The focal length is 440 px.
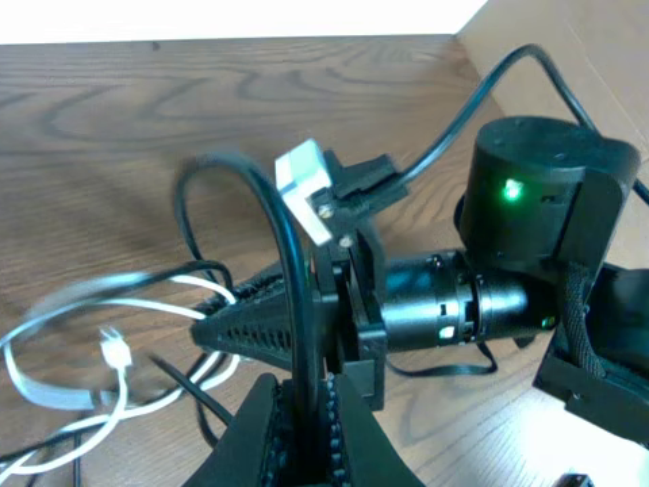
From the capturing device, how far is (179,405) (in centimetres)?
39.6

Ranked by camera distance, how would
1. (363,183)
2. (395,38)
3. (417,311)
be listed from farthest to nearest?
(395,38) > (417,311) > (363,183)

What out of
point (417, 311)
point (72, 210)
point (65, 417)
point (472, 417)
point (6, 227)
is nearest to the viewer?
point (417, 311)

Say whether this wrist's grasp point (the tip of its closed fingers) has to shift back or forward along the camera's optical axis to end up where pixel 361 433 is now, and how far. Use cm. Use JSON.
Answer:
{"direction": "back", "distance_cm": 2.8}

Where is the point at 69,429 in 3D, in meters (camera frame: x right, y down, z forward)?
(-0.208, 0.152, 0.347)

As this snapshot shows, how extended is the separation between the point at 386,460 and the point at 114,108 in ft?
1.69

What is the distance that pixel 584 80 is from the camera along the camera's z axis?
77.7 centimetres

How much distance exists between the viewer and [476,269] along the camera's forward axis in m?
0.23

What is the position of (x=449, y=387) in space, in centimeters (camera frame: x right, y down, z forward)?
(15.6, 18.1, 55.7)

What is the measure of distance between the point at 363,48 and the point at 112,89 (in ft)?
1.42

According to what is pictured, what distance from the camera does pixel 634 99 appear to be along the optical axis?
73.6 centimetres

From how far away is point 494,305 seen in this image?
0.23 metres

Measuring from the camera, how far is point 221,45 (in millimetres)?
592

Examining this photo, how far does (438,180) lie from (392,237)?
0.525 ft

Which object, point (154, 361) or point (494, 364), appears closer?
point (154, 361)

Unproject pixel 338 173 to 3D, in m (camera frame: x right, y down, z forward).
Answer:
(0.006, -0.032, 0.201)

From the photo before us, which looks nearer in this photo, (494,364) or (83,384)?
(83,384)

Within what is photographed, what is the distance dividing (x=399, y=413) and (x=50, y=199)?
432 millimetres

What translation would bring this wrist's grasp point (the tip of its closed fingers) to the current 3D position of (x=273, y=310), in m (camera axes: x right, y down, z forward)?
(-0.023, 0.002, 0.139)

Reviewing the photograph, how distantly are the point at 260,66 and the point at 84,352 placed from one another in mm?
434

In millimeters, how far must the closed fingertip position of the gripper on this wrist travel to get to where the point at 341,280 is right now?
136

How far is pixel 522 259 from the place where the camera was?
210mm

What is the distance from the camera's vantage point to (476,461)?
21.03 inches

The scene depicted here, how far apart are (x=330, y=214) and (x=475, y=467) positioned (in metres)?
0.47

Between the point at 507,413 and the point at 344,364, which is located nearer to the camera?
the point at 344,364

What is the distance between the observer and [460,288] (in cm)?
23.4

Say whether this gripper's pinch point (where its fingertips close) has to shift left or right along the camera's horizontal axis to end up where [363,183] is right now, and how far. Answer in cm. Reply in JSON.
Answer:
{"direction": "right", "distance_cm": 2.2}
